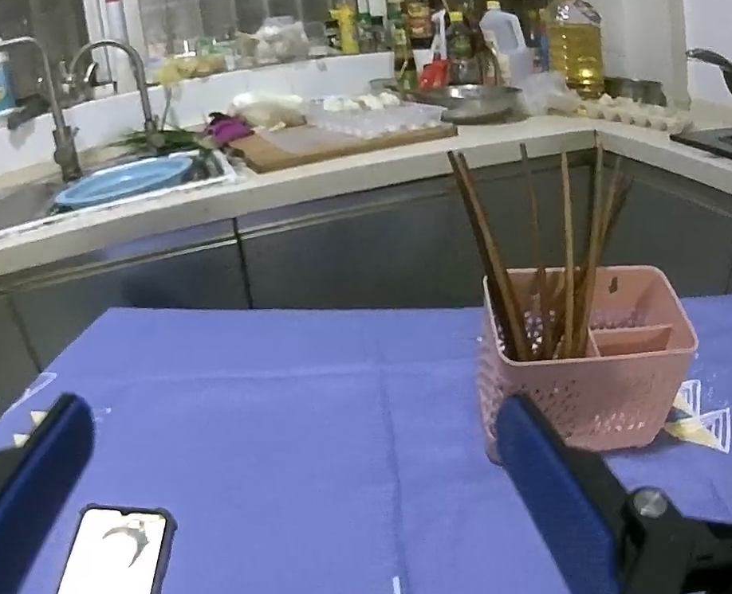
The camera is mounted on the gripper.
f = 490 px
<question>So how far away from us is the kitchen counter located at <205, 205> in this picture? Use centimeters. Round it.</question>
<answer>67 cm.</answer>
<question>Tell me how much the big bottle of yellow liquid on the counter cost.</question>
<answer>I can't tell from the photo how much the bottle cost.</answer>
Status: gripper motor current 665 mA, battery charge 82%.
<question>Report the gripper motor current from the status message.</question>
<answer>The gripper motor current is 665 mA.</answer>
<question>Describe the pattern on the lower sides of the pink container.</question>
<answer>Small cut-out holes</answer>
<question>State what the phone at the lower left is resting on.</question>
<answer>The phone is resting on the blue tablecloth.</answer>
